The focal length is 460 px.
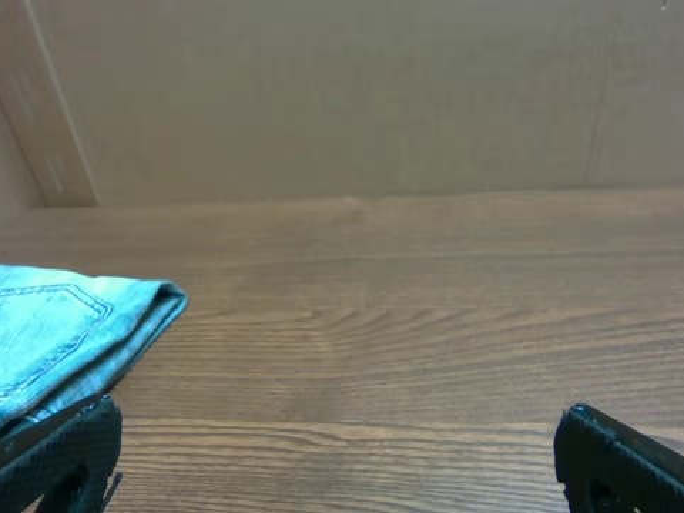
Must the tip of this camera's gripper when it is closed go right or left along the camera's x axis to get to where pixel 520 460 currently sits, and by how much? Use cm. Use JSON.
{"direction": "right", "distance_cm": 10.4}

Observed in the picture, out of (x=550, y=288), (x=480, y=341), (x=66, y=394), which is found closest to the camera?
(x=66, y=394)

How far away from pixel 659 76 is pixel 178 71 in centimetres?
55.8

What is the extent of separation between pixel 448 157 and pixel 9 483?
572mm

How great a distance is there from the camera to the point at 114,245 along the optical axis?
0.55 meters

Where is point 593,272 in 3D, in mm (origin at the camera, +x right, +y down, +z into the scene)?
(229, 15, 419)

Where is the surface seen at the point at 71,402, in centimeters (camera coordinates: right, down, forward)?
(-17.9, 9.7, 30.5)

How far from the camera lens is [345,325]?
1.264ft

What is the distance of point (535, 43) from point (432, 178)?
0.623ft

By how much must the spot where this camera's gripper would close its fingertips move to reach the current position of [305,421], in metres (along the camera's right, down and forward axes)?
(-0.023, 0.074, 0.207)

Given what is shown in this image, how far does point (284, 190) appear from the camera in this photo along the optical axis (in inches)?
24.63

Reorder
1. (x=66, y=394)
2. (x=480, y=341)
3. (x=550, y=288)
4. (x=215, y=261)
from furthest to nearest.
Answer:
(x=215, y=261) → (x=550, y=288) → (x=480, y=341) → (x=66, y=394)

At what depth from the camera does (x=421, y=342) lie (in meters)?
0.36

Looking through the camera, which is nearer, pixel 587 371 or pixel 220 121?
pixel 587 371

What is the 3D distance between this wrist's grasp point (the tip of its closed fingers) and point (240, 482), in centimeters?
20.5

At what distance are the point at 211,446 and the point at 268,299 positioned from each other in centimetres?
15.8

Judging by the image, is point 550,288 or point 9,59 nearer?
point 550,288

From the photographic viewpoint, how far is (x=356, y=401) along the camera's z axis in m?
0.31

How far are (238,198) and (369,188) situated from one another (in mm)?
181

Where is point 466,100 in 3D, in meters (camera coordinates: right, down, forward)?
(0.148, -0.185, 0.548)

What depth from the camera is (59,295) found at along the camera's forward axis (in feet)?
1.29

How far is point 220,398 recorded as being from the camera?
12.78 inches

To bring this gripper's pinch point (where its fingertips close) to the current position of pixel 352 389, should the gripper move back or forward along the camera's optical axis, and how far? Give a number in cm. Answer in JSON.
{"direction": "forward", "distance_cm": 22.7}

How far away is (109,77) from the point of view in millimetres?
568

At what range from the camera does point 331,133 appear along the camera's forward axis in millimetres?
580

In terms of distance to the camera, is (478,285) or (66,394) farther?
(478,285)

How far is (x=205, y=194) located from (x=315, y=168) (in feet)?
0.52
